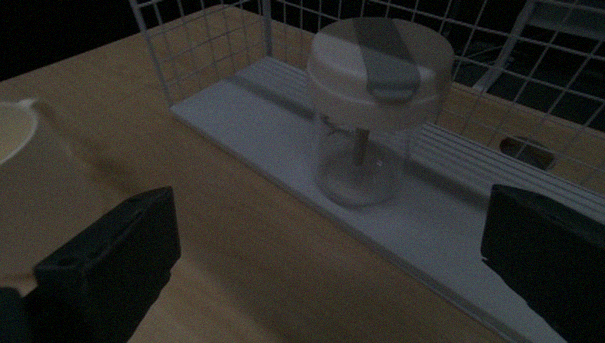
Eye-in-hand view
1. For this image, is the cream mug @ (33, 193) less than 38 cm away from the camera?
Yes
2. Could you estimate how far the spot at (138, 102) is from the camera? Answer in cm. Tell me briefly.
35.5 cm or so.
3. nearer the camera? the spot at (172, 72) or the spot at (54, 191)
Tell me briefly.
It's the spot at (54, 191).
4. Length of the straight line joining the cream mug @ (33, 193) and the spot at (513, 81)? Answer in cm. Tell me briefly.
208.5 cm
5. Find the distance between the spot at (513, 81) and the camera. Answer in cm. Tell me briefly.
It's roughly 170.8 cm from the lens.
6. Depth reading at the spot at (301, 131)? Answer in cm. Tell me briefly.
Close to 29.4 cm.
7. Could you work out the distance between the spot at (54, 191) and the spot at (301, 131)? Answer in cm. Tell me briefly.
Straight line: 19.4 cm.
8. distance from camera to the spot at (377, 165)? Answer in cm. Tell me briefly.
Close to 19.3 cm.
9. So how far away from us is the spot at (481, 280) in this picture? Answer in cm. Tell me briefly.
Close to 19.3 cm.
